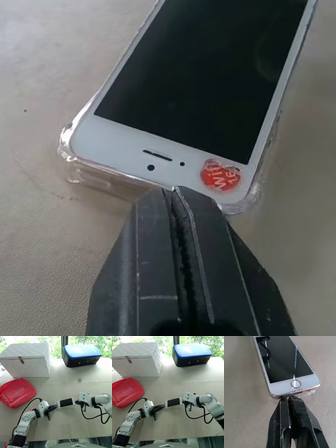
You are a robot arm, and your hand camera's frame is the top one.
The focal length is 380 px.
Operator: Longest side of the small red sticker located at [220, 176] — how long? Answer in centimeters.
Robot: 1.1
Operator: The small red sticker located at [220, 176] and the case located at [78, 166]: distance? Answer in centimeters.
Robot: 4.2
